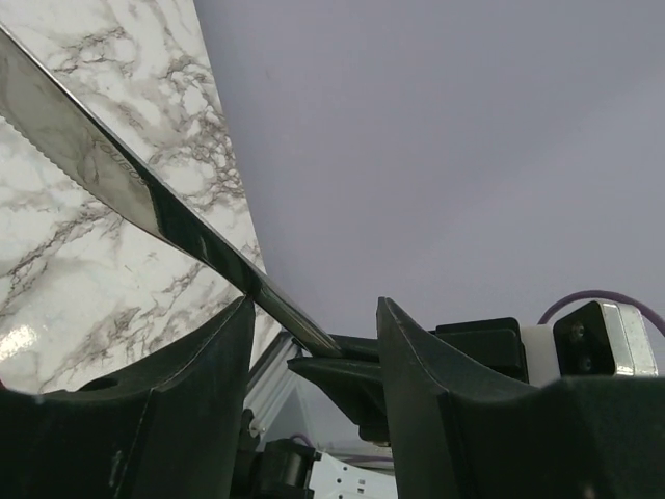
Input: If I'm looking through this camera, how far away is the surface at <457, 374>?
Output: about 3.1 in
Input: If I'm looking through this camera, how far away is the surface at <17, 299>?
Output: about 13.8 in
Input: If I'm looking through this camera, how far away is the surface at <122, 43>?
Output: about 18.9 in
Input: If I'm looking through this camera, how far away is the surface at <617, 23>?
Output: about 20.8 in
